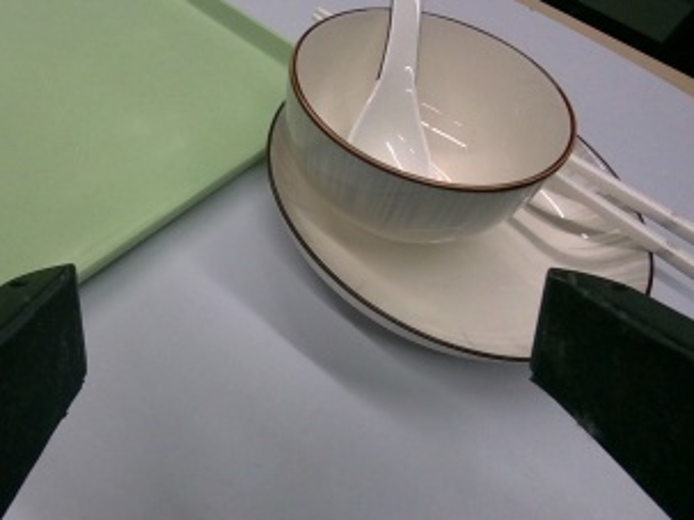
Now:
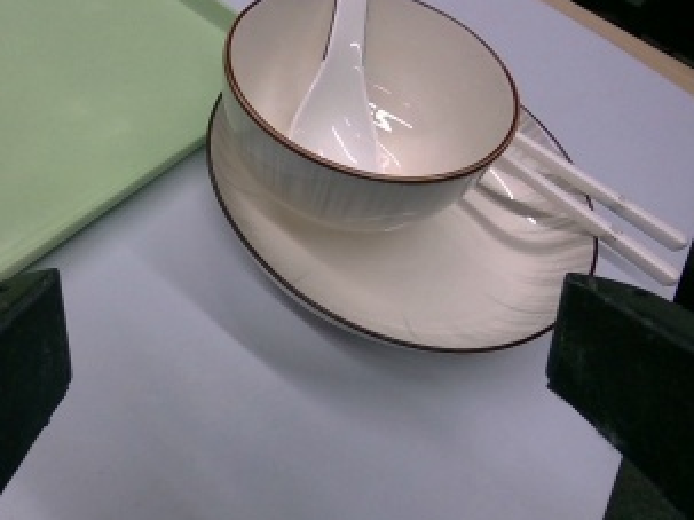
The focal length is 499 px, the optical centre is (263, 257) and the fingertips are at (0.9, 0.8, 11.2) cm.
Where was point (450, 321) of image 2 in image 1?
[507, 332]
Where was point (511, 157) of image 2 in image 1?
[563, 176]
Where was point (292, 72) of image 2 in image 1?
[346, 92]
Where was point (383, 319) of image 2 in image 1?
[441, 328]
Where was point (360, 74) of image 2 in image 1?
[413, 95]
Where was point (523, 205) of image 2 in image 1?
[573, 223]
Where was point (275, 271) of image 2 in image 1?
[339, 278]
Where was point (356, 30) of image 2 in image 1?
[409, 54]
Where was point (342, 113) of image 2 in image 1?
[396, 130]
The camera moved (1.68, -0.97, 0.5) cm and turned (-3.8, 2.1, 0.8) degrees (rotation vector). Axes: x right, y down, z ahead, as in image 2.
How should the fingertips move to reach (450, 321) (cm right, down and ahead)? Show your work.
In image 1: (507, 332)
Lens distortion: small
With the camera's turn undone = (507, 332) rotated by (3.8, -2.1, -0.8) degrees = (484, 294)
Disparity in x = 484 − 450 = 34 px
Pixels from centre = 484 − 263 = 221 px
Depth = (focal length × move right − pixels from centre × move ahead) / disparity = (499 × 1.68 − 221 × 0.5) / 34 = (838.32 − 110.5) / 34 = 727.82 / 34 = 21.4 cm
Right of the camera = (x − centre x) × depth / focal length = (450 − 263) × 21.4 / 499 = 8.0 cm
Down from the camera = (y − centre y) × depth / focal length = (321 − 257) × 21.4 / 499 = 2.7 cm
Offset = (right, down, depth) − fingertips = (8.0, 2.7, 21.4) − (0.9, 0.8, 11.2) = (7.1, 1.9, 10.2) cm
Between the fingers? no
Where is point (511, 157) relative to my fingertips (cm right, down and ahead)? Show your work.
In image 1: (563, 176)
Lens distortion: small
With the camera's turn undone = (563, 176) rotated by (3.8, -2.1, -0.8) degrees = (541, 140)
Disparity in x = 541 − 511 = 30 px
Pixels from centre = 541 − 263 = 278 px
Depth = (focal length × move right − pixels from centre × move ahead) / disparity = (499 × 1.68 − 278 × 0.5) / 30 = (838.32 − 139) / 30 = 699.32 / 30 = 23.3 cm
Right of the camera = (x − centre x) × depth / focal length = (511 − 263) × 23.3 / 499 = 11.6 cm
Down from the camera = (y − centre y) × depth / focal length = (157 − 257) × 23.3 / 499 = -4.7 cm
Offset = (right, down, depth) − fingertips = (11.6, -4.7, 23.3) − (0.9, 0.8, 11.2) = (10.7, -5.5, 12.1) cm
Between the fingers? no
